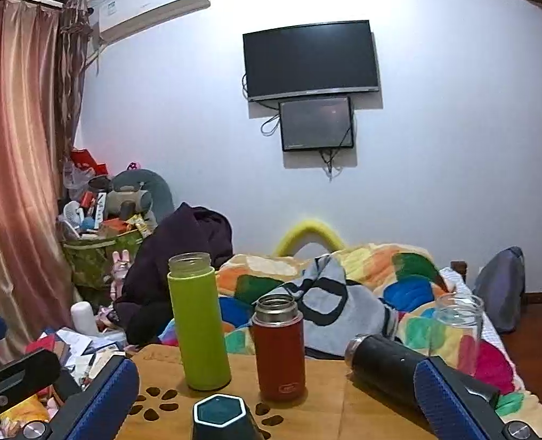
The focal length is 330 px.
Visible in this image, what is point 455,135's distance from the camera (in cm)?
163.3

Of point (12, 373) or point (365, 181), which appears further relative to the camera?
point (365, 181)

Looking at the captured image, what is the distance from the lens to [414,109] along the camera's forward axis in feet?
5.481

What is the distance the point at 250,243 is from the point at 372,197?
79.9 cm

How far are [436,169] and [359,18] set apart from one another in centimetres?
99.6

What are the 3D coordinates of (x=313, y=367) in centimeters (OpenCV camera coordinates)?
(6.1, 21.1, 43.8)

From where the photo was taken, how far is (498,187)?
1.610 meters

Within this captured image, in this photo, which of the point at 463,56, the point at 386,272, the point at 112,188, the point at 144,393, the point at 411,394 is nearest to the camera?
the point at 411,394

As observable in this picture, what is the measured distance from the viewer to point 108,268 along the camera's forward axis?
1781mm

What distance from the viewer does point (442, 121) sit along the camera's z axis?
64.59 inches

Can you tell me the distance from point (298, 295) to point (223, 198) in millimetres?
1378

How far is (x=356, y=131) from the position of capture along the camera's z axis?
1.782 m

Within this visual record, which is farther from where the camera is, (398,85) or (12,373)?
(398,85)

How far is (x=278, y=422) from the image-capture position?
0.323 meters

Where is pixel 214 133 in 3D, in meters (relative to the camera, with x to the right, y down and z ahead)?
(-0.347, -0.541, 1.987)

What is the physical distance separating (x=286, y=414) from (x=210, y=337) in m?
0.136

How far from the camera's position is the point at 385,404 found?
1.095ft

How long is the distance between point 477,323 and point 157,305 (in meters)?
0.865

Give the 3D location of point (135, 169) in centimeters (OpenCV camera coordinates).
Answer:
(-92.3, -37.1, 212.0)

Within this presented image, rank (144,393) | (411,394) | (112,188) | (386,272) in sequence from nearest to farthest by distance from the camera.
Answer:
(411,394), (144,393), (386,272), (112,188)

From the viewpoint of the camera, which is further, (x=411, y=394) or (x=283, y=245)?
(x=283, y=245)

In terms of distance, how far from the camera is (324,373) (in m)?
0.419

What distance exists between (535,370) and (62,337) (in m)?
1.963
